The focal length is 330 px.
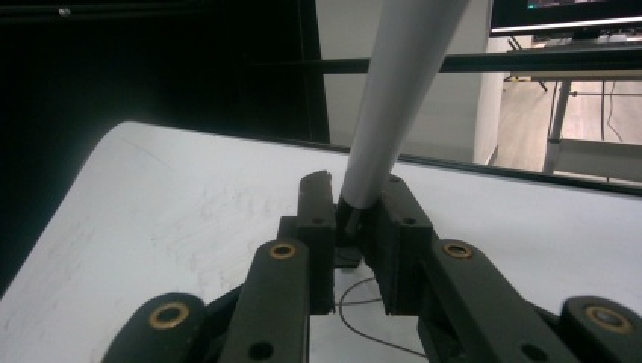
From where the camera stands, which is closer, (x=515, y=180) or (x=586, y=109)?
(x=515, y=180)

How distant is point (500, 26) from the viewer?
118.8 cm

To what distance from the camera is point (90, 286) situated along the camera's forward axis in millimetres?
190

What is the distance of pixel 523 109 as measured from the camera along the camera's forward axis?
9.340 feet

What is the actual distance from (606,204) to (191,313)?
0.112m

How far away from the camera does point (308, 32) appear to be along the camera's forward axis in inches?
52.12

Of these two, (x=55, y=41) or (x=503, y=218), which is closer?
(x=503, y=218)

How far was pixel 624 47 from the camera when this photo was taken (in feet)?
1.957

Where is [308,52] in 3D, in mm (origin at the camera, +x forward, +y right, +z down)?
(1357, -47, -539)

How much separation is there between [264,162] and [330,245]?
0.096m

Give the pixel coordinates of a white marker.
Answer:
[394,97]

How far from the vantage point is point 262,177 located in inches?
6.36

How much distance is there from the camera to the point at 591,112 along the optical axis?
6.700 feet

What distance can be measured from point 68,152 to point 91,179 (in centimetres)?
80.6

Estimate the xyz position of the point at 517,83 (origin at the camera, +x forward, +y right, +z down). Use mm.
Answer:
(3537, 2141, -1068)

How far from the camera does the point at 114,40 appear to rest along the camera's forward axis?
0.935 meters

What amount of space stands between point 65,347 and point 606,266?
0.244 meters
